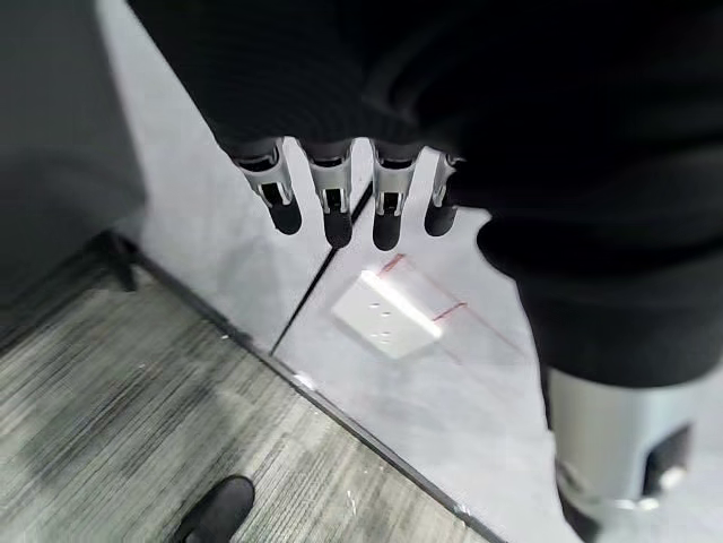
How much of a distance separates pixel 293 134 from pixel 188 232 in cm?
41.7

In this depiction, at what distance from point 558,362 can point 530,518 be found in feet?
1.66

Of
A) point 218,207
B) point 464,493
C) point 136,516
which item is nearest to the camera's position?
point 218,207

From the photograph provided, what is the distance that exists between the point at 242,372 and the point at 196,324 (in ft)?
0.37

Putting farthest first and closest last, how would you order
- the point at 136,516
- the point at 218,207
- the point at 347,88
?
1. the point at 136,516
2. the point at 218,207
3. the point at 347,88

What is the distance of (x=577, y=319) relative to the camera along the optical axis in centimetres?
6.7

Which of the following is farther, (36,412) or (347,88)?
(36,412)

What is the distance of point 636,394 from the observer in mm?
69

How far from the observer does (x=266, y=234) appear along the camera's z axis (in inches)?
13.72

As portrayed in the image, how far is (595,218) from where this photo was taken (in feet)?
0.18

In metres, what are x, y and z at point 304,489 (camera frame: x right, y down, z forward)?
(-0.103, 0.311, 0.565)

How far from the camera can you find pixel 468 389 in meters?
0.33

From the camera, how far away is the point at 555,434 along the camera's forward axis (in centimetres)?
8.9

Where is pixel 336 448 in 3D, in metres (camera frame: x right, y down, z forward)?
(-0.057, 0.264, 0.604)

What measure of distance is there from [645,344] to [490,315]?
0.19 meters

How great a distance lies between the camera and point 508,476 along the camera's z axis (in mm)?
412

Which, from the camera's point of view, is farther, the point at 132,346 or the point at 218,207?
the point at 132,346

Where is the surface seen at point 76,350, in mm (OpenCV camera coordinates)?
(-435, 85, 528)

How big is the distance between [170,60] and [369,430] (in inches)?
23.67

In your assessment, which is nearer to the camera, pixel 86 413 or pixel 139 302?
pixel 86 413

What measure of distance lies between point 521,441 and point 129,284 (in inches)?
23.83

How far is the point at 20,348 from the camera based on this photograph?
505 millimetres

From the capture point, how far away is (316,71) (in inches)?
2.49
